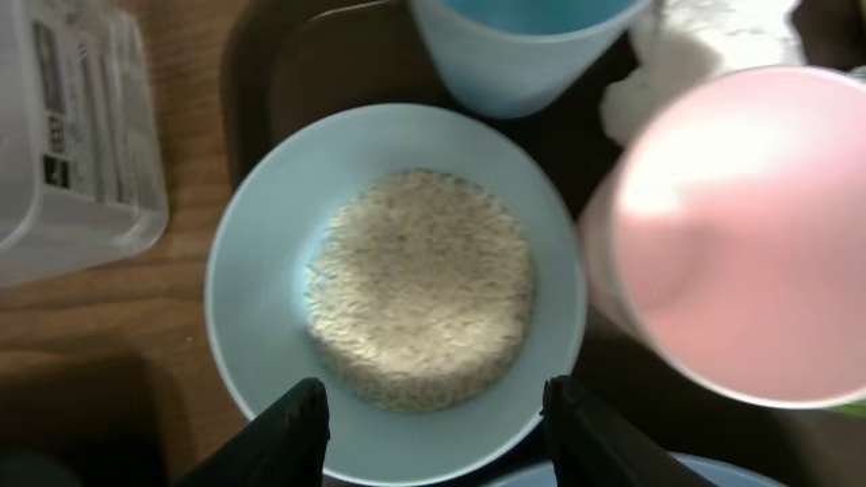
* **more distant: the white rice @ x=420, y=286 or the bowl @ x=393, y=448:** white rice
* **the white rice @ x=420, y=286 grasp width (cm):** 9.1
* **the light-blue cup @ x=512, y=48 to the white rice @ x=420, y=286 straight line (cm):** 9.5
